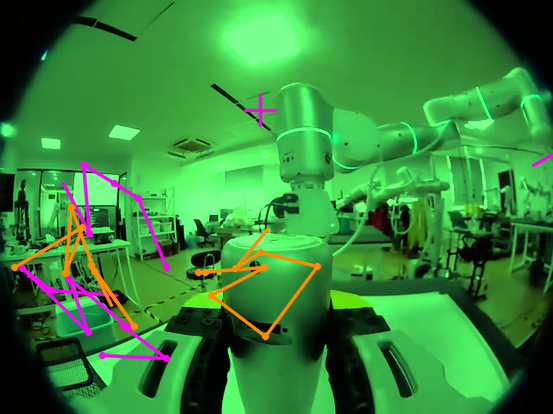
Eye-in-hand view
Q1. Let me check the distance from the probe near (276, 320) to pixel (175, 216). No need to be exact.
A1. 17 ft

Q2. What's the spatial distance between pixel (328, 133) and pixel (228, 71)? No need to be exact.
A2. 7 ft

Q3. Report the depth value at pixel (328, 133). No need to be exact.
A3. 1 ft

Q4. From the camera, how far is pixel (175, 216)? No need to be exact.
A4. 14 ft

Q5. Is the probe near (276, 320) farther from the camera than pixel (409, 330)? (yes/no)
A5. No

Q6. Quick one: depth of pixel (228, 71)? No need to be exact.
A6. 5 ft

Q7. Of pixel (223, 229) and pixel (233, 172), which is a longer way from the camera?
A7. Pixel (233, 172)

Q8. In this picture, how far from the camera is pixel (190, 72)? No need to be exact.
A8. 5 ft

